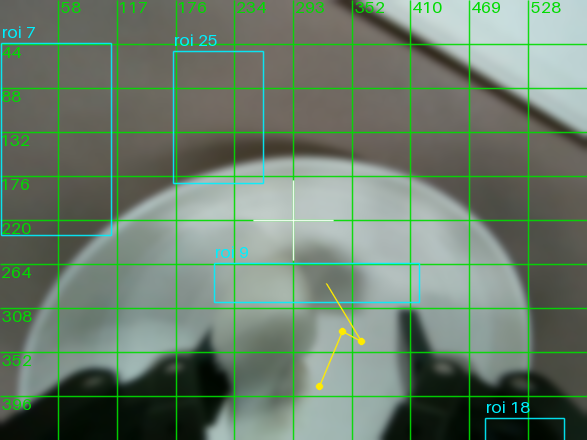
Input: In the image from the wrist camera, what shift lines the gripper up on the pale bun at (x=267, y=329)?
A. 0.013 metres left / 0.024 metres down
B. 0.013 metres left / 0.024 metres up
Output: B.
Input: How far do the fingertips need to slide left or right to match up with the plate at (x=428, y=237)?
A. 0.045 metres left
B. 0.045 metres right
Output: B.
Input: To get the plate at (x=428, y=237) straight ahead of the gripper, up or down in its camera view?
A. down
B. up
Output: B.
